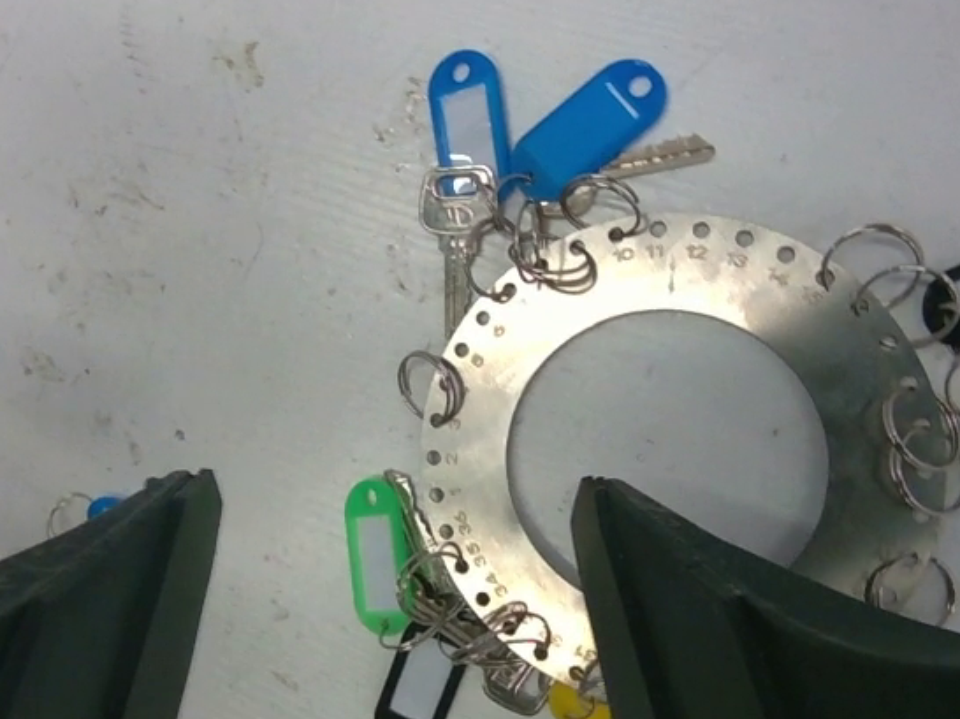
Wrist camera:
To touch the yellow tag near x=582, y=714 and then the green tag near x=375, y=512, should the gripper travel to the right or left?
[1] left [2] right
[1]

With x increasing toward the image's left edge, which of the green tag near x=375, y=512 or the yellow tag near x=582, y=714 has the smaller x?
[1] the green tag [2] the yellow tag
[2]

